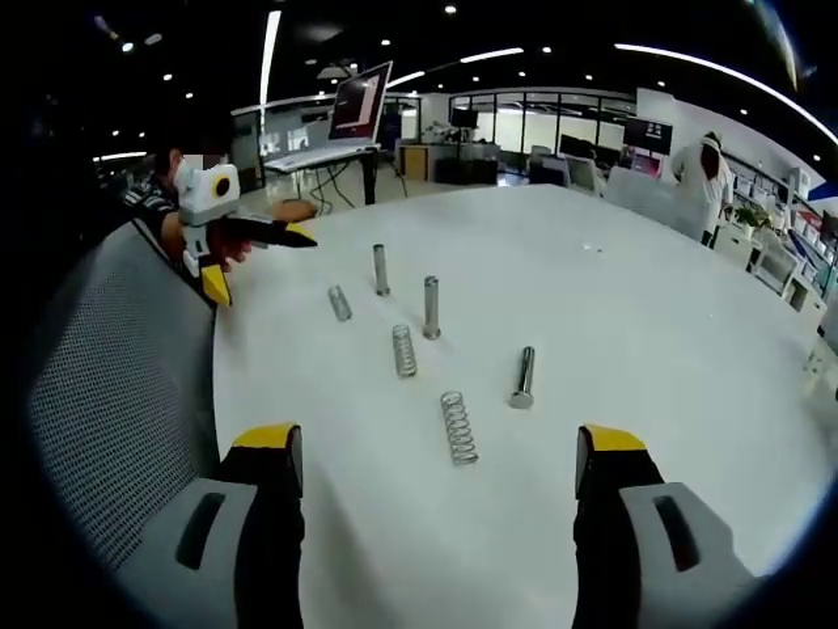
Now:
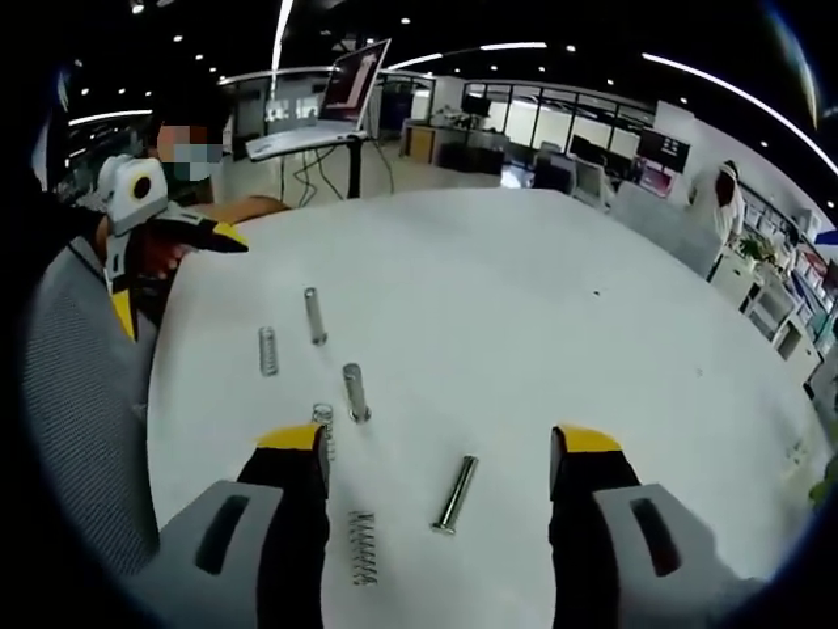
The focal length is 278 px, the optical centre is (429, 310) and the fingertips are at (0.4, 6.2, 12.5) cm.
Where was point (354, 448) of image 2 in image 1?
[429, 360]
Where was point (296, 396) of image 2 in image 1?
[368, 334]
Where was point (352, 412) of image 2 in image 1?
[424, 332]
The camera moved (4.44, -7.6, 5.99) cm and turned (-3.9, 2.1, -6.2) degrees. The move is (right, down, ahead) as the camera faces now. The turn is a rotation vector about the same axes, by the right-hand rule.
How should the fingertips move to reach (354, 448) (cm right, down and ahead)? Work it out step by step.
Same point in image 1: (429, 360)
Lens distortion: too large to triangulate
Estimated depth ~ 17.7 cm
Right of the camera ~ -5.4 cm
Down from the camera ~ 9.9 cm
Offset = (right, down, depth) - fingertips = (-5.4, 9.9, 17.7) - (0.4, 6.2, 12.5) = (-5.8, 3.7, 5.2) cm
Between the fingers? no
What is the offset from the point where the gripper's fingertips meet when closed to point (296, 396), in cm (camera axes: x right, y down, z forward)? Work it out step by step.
Same point in image 1: (368, 334)
Lens distortion: too large to triangulate
Estimated depth ~ 20.4 cm
Right of the camera ~ -11.0 cm
Down from the camera ~ 7.1 cm
Offset = (right, down, depth) - fingertips = (-11.0, 7.1, 20.4) - (0.4, 6.2, 12.5) = (-11.4, 0.9, 7.9) cm
Between the fingers? no
